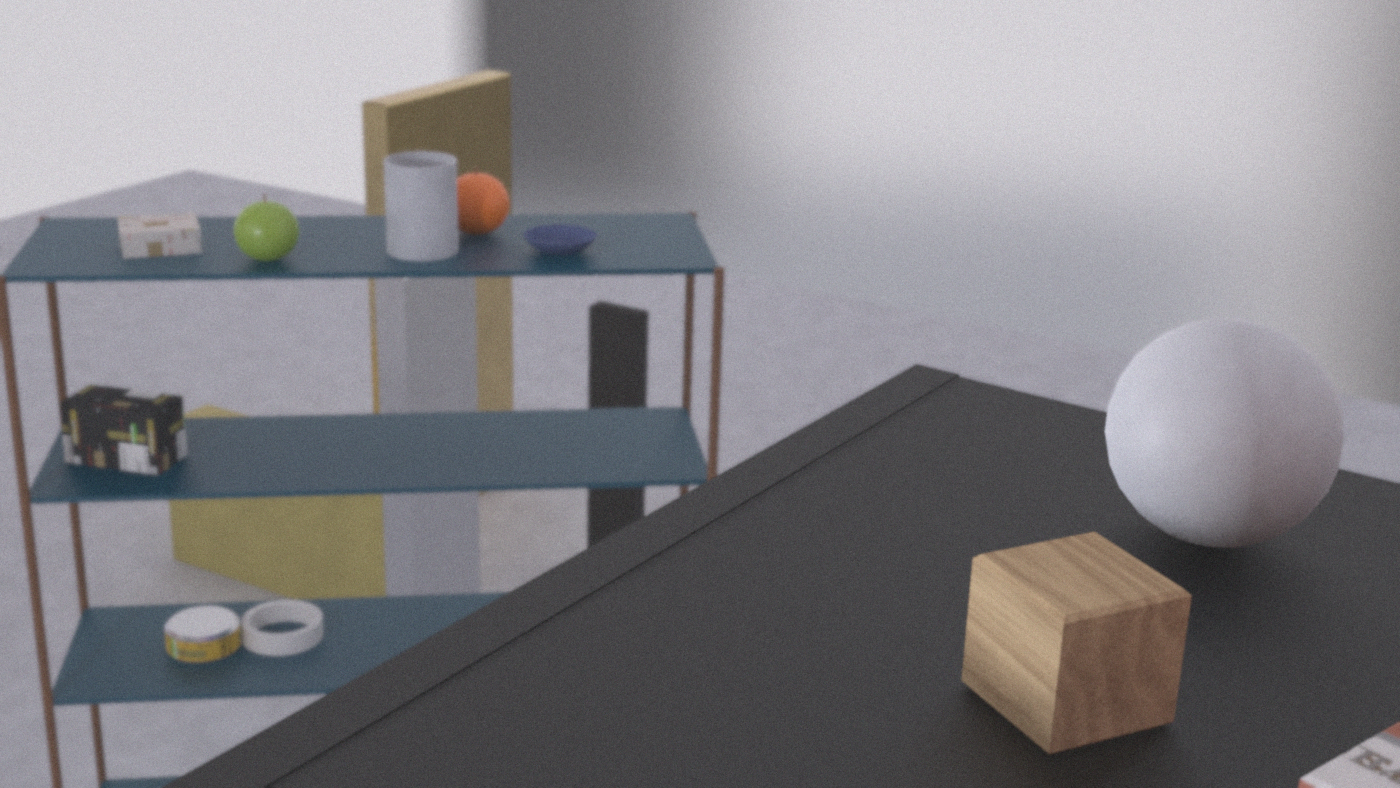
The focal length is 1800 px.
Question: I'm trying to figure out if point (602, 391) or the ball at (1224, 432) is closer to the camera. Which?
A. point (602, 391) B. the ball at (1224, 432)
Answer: B. the ball at (1224, 432)

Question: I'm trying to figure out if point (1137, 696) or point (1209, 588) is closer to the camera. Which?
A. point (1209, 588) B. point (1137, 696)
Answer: B. point (1137, 696)

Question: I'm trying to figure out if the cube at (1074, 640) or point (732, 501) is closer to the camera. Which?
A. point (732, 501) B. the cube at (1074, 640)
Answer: B. the cube at (1074, 640)

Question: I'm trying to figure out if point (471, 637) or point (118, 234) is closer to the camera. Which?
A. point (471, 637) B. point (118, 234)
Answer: A. point (471, 637)

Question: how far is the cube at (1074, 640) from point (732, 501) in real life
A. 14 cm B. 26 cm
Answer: A. 14 cm

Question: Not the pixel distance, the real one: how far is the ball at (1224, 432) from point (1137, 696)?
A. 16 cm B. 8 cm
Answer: B. 8 cm

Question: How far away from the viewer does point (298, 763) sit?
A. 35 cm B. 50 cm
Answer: A. 35 cm

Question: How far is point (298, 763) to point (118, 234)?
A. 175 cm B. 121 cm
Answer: A. 175 cm

